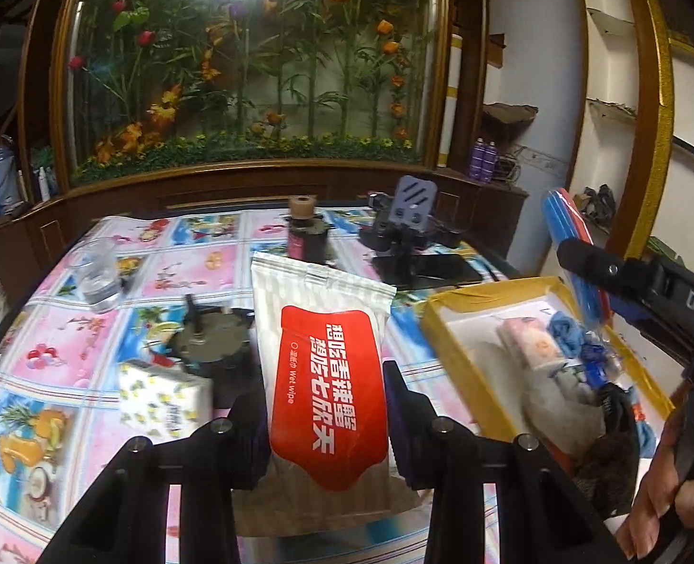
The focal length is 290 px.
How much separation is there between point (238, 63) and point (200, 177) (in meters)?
0.532

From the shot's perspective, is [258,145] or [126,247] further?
[258,145]

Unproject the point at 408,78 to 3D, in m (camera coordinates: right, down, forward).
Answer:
(0.317, -1.010, 1.177)

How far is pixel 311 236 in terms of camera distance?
37.2 cm

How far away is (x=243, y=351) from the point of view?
190 mm

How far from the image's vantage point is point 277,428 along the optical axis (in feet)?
0.258

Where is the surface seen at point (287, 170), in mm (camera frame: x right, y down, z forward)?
(-248, -477, 1172)

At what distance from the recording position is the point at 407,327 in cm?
31.6

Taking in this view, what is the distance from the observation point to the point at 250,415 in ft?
0.268

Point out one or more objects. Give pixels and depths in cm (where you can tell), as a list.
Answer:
- yellow box (434, 324): 28.1 cm
- red label (329, 377): 10.0 cm
- black phone stand (410, 229): 42.4 cm
- pink tissue pack (531, 348): 25.3 cm
- patterned tablecloth (38, 377)
- dark bottle (305, 234): 37.0 cm

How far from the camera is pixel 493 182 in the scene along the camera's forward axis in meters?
1.387

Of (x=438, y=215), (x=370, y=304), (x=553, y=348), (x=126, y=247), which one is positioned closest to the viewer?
(x=370, y=304)

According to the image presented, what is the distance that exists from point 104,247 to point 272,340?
1.022 feet

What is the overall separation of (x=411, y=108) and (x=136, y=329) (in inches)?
58.20

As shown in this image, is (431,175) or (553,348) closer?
(553,348)

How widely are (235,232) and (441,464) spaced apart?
1.607 feet

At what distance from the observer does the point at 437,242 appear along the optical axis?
517mm

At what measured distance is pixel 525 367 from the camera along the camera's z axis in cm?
23.9
